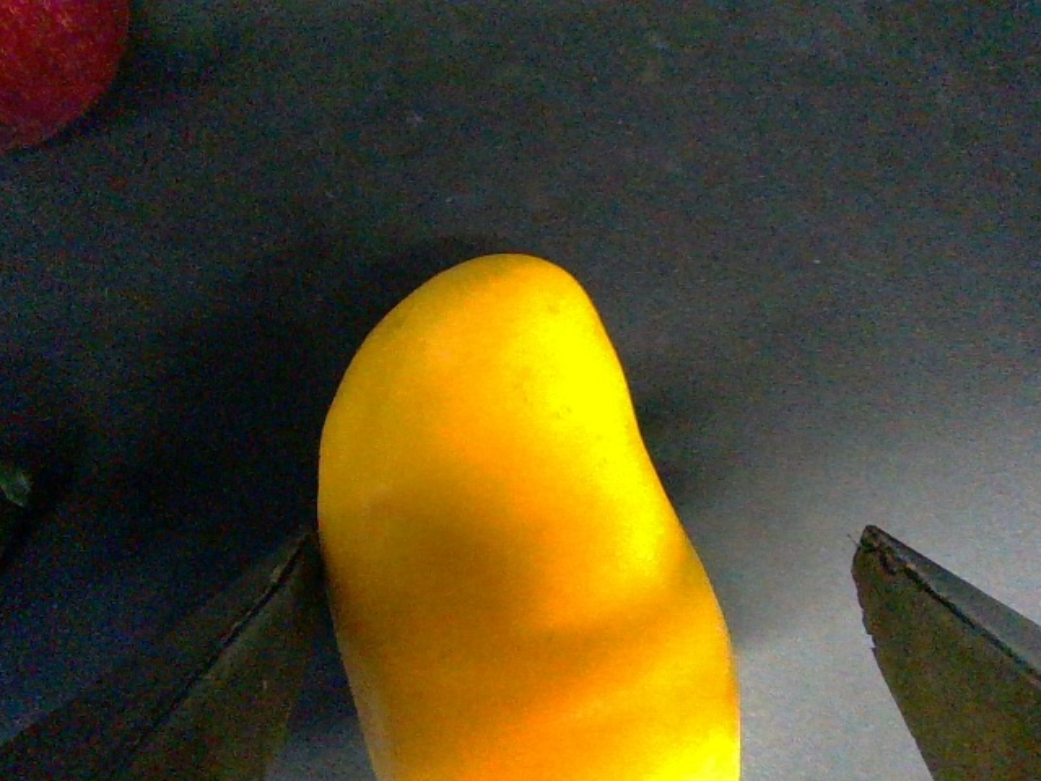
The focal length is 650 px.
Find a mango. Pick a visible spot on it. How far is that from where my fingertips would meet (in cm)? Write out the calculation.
Where the fingertips would meet: at (572, 544), depth ≈ 10.0 cm
Mango: at (503, 537), depth ≈ 8.5 cm
Ahead = object depth − fingertip depth = 8.5 − 10.0 = -1.5 cm
Right of the fingertips ≈ -1.0 cm
Down from the fingertips ≈ -0.4 cm
Distance = √(ahead² + right² + down²) = √((-1.5)² + (-1.0)² + (-0.4)²) = 1.8 cm
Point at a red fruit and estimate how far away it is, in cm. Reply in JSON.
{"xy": [47, 47], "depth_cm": 12.3}
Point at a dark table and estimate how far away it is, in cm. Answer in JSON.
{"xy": [815, 246], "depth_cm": 15.3}
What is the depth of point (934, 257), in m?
0.15
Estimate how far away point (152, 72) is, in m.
0.15
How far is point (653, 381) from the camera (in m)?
0.15
